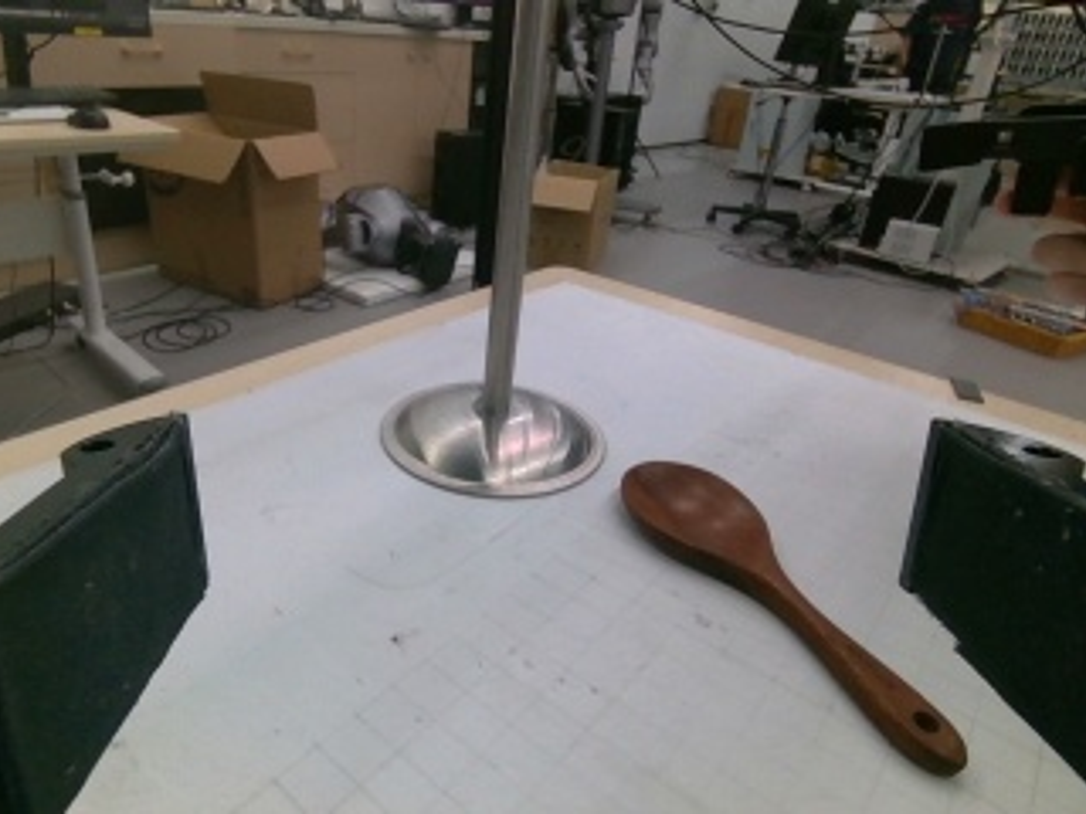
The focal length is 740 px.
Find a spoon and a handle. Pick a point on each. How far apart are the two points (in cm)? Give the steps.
Spoon: pixel (690, 507), depth ≈ 40.7 cm
Handle: pixel (911, 720), depth ≈ 29.5 cm
Difference in the image plane ≈ 9.2 cm
Depth difference = 40.7 − 29.5 = 11.2 cm
Straight-line distance = √(difference in the image plane² + depth difference²) = √(9.2² + 11.2²) = 14.5 cm
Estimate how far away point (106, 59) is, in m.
2.227
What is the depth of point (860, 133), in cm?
388.8
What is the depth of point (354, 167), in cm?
305.3
